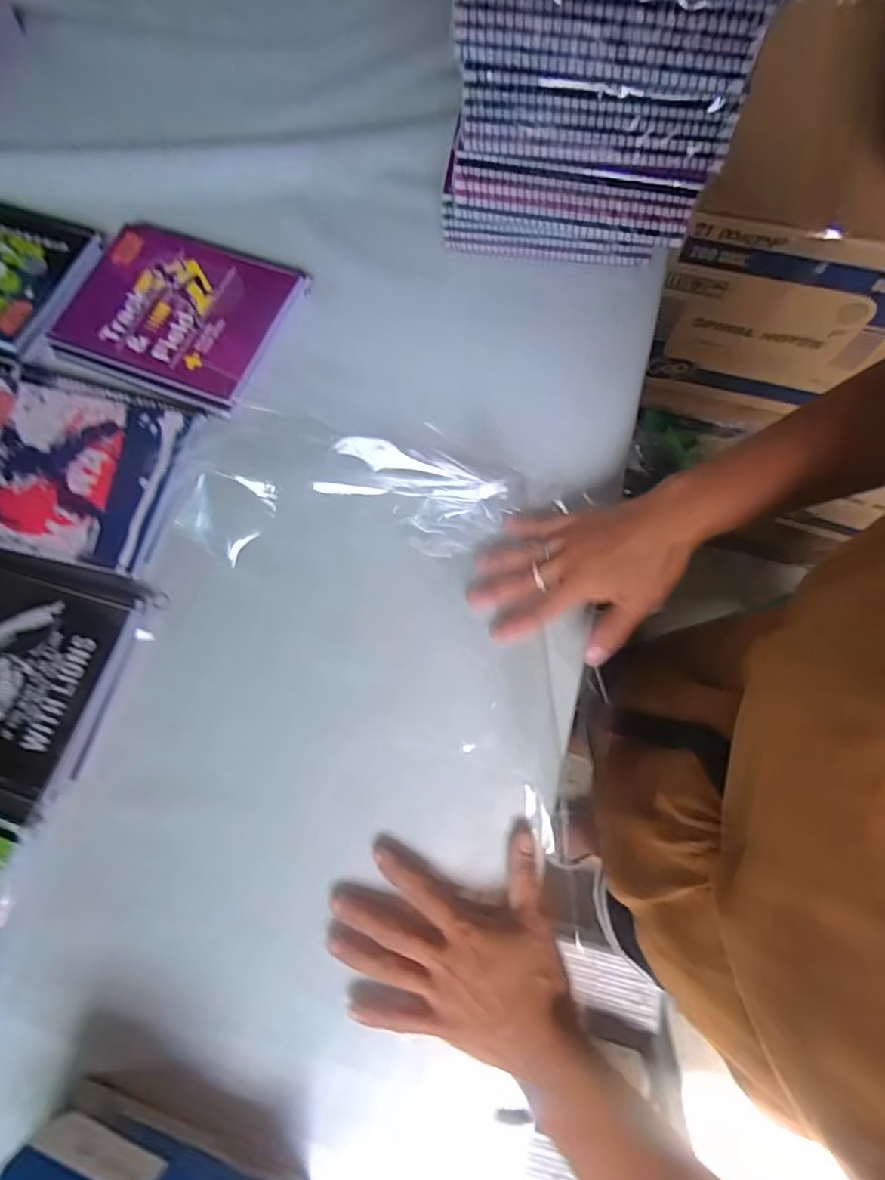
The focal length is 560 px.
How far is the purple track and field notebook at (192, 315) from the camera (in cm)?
52.6
